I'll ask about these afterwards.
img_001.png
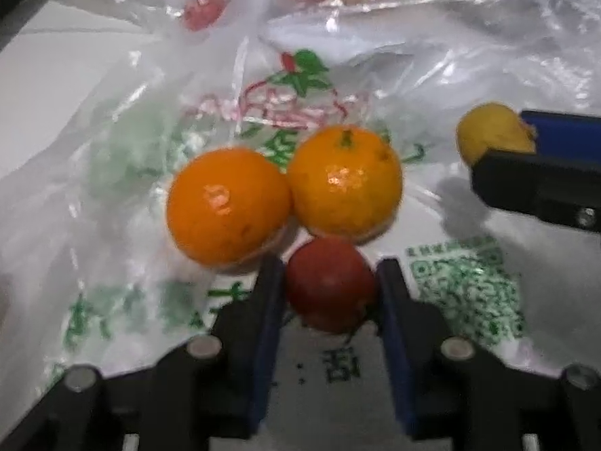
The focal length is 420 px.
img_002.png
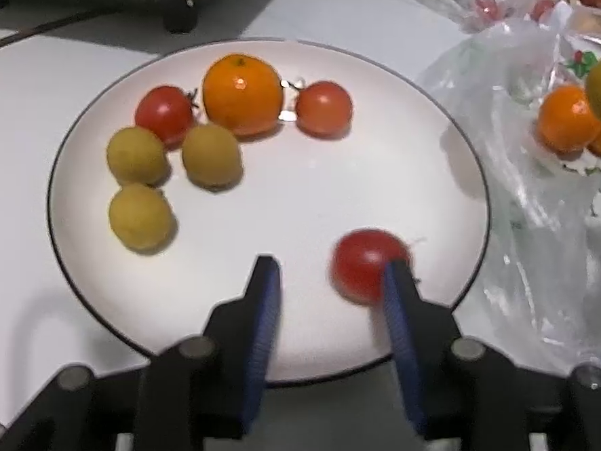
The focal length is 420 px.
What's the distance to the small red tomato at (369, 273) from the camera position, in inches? 5.0 inches.
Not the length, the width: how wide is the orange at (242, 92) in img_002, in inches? 1.5 inches.
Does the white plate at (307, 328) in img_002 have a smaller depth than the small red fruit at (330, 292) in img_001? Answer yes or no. No.
